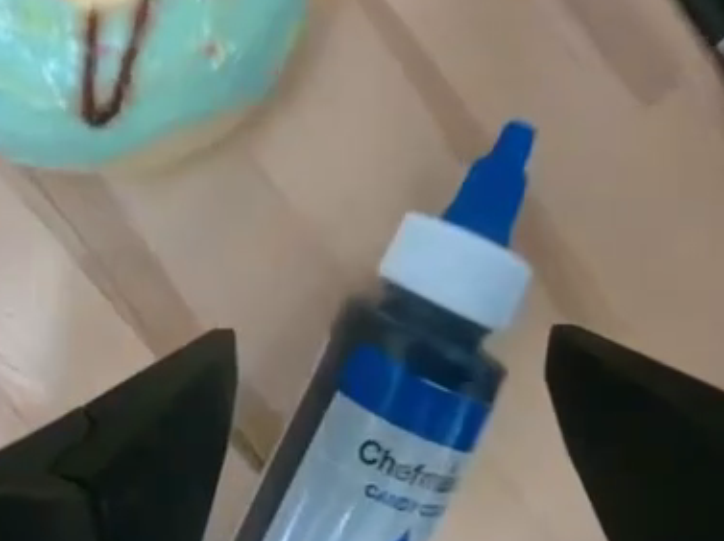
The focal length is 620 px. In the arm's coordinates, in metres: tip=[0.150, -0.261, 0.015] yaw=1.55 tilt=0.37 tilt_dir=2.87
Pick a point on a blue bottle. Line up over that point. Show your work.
Blue bottle: pixel (408, 398)
Spot straight below the gripper: (401, 350)
Offset right in the image ≈ -0.001 m
Offset up in the image ≈ -0.005 m
Image right, in the arm's axes = (cos(yaw), sin(yaw)) = (cos(1.55), sin(1.55)) = (0.021, 1.000)
Image up, in the arm's axes = (-sin(yaw), cos(yaw)) = (-1.000, 0.021)
Move = offset right × image right + offset up × image up = -0.001 × (0.021, 1.000) + (-0.005) × (-1.000, 0.021) = (0.005, -0.001) m
New position = tip + move = (0.150, -0.261) + (0.005, -0.001) = (0.155, -0.262) m
Length of the move = √(0.005² + (-0.001)²) = 0.005 m
Lined up already (within 0.02 m)? 0.005 < 0.02, so yes
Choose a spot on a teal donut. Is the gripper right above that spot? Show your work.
Teal donut: pixel (73, 6)
Spot straight below the gripper: (401, 350)
Offset right in the image ≈ -0.059 m
Offset up in the image ≈ 0.064 m
Image right, in the arm's axes = (cos(yaw), sin(yaw)) = (cos(1.55), sin(1.55)) = (0.021, 1.000)
Image up, in the arm's axes = (-sin(yaw), cos(yaw)) = (-1.000, 0.021)
Move = offset right × image right + offset up × image up = -0.059 × (0.021, 1.000) + 0.064 × (-1.000, 0.021) = (-0.065, -0.058) m
New position = tip + move = (0.150, -0.261) + (-0.065, -0.058) = (0.085, -0.319) m
Length of the move = √((-0.065)² + (-0.058)²) = 0.087 m
Lined up (within 0.02 m)? 0.087 ≥ 0.02, so no
